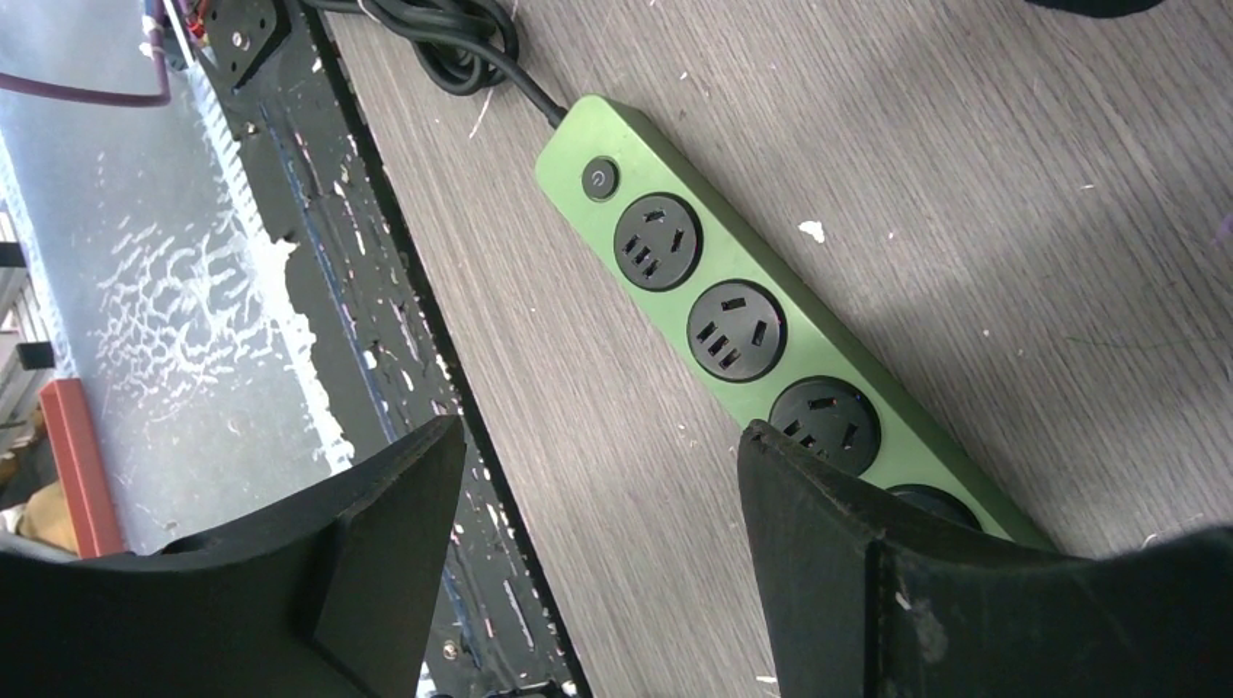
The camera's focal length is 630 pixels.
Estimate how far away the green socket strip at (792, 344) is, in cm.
22.5
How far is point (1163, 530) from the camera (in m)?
0.187
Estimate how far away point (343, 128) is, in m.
0.366
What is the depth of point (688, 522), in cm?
27.3
